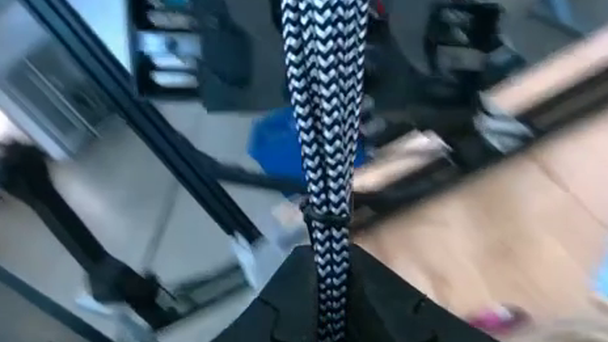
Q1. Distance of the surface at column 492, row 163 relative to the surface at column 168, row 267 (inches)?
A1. I get 96.5 inches.

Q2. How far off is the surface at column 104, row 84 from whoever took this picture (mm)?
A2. Roughly 532 millimeters.

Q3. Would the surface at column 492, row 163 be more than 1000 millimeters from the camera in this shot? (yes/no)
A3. no

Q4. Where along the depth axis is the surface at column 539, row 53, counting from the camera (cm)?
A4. Roughly 230.0 centimeters.

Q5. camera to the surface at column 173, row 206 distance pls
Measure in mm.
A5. Its depth is about 3438 millimeters.

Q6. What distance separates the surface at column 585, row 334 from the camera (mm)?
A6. I'd say 397 millimeters.

